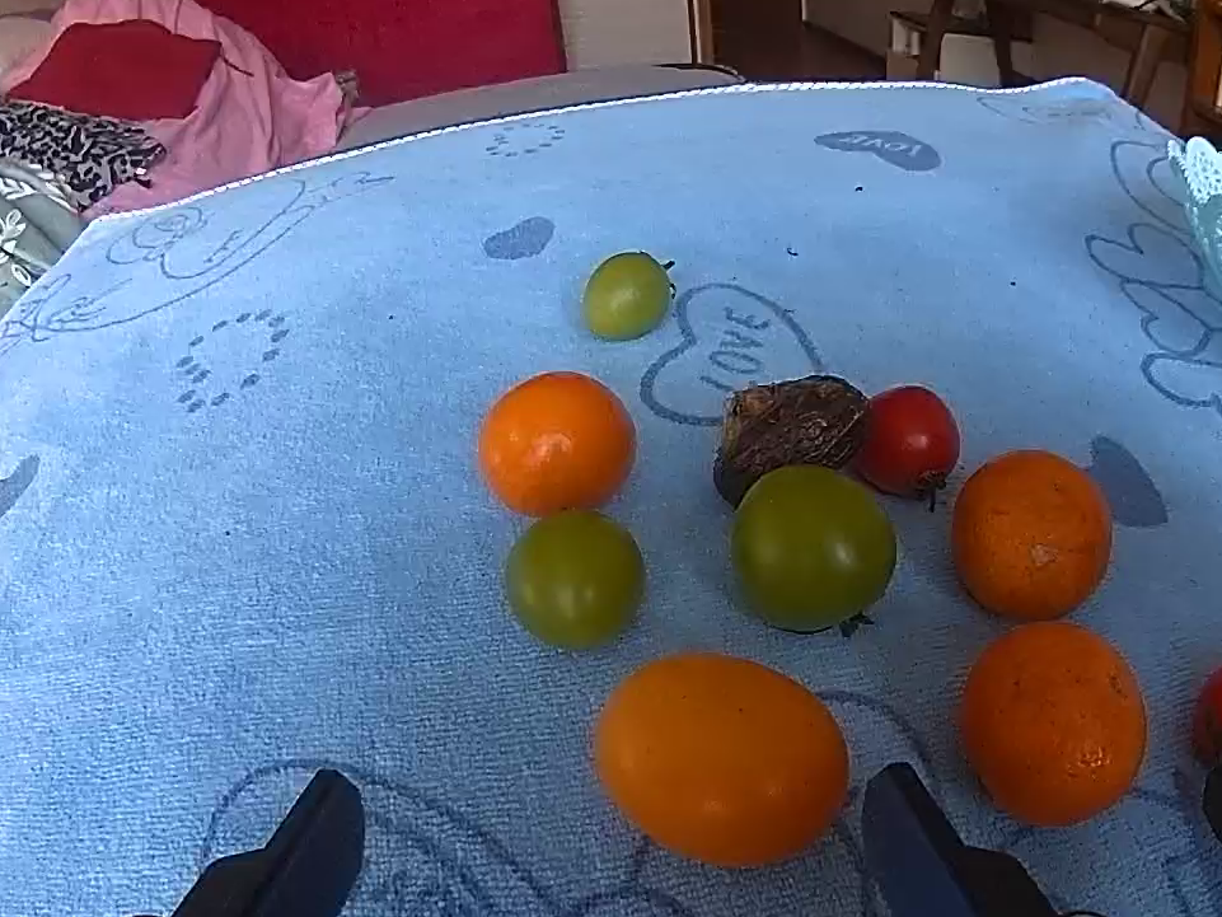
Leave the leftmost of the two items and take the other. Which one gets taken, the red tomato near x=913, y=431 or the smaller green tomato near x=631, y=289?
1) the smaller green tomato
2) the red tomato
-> 2)
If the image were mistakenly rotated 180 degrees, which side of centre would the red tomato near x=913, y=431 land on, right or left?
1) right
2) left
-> 2)
